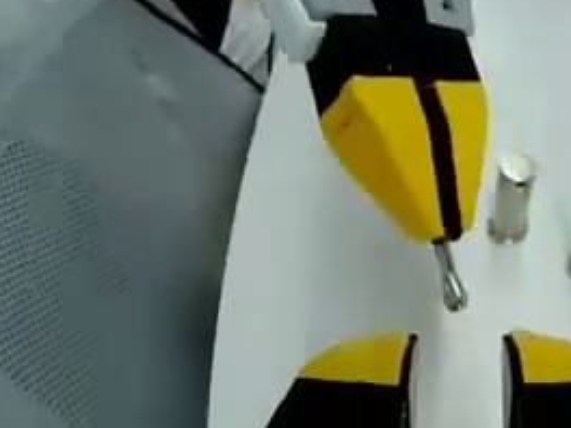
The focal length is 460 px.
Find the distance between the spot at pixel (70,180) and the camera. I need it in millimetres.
Looks like 263 mm.

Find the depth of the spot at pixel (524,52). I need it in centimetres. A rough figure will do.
32 cm or so.

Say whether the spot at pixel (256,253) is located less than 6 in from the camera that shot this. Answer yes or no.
No

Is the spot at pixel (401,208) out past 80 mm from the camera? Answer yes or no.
Yes

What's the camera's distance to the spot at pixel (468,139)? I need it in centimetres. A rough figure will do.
Estimated at 13 cm.

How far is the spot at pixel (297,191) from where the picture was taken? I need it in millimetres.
I'd say 311 mm.

